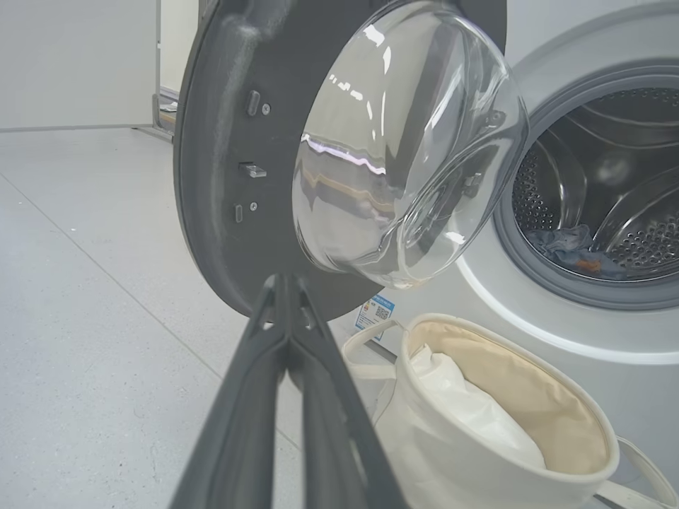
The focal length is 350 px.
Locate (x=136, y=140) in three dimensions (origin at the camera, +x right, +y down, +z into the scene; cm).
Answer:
(-116.2, -65.5, 184.9)

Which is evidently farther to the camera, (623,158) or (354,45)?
(623,158)

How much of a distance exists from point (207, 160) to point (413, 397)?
41.4 centimetres

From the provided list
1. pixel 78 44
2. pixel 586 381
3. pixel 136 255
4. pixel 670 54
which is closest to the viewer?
pixel 670 54

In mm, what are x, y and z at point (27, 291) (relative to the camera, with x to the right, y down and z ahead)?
(-737, 90, 729)

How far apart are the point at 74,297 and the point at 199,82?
782 millimetres

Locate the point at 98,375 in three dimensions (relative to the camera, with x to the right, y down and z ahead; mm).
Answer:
(-451, 230, 601)

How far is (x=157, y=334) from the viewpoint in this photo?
0.722 meters

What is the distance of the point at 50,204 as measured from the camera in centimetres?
108.1

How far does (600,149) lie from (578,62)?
0.402 m

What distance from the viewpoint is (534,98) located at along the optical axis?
53.5 centimetres

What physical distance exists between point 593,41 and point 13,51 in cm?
211.9

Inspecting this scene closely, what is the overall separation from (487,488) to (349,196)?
42.4 centimetres

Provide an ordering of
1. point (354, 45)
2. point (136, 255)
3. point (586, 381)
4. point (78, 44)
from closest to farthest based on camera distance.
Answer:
point (354, 45) → point (586, 381) → point (136, 255) → point (78, 44)

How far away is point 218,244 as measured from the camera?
10.92 inches

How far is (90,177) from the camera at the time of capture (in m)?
1.332

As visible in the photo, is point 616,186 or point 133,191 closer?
point 616,186

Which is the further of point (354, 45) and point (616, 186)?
point (616, 186)

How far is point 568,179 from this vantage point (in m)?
0.873

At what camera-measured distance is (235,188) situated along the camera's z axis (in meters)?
0.262

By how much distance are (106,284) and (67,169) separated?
2.986 feet

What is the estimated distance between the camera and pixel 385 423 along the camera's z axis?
1.766 ft

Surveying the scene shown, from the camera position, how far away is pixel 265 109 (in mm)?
250
